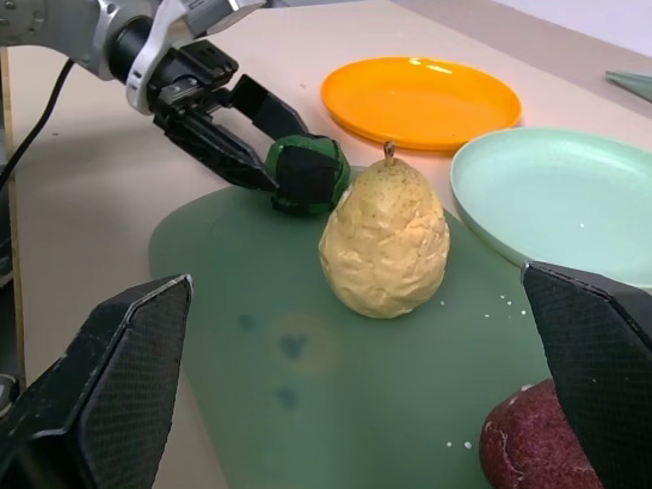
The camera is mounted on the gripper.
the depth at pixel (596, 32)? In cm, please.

~70.4 cm.

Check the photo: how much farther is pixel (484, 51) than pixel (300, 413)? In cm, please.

~41.6 cm.

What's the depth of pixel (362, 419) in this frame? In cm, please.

~21.6 cm.

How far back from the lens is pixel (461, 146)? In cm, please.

~40.5 cm.

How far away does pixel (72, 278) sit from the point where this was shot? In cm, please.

~27.8 cm.

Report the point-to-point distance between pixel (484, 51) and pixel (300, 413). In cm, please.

~57.8 cm.

